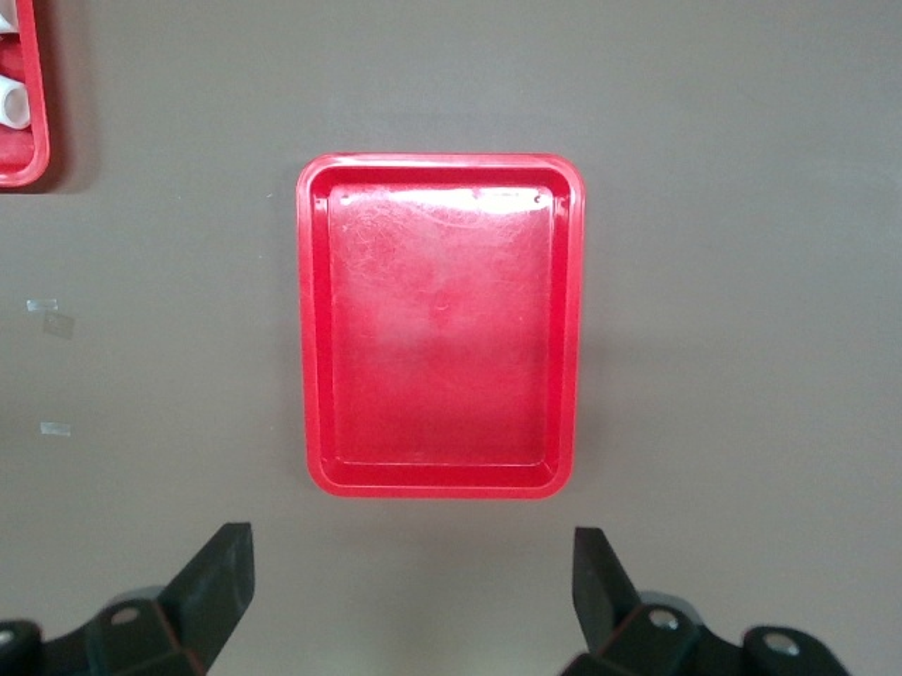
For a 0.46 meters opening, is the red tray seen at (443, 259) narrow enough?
Yes.
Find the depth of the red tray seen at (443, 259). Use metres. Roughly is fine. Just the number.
0.54
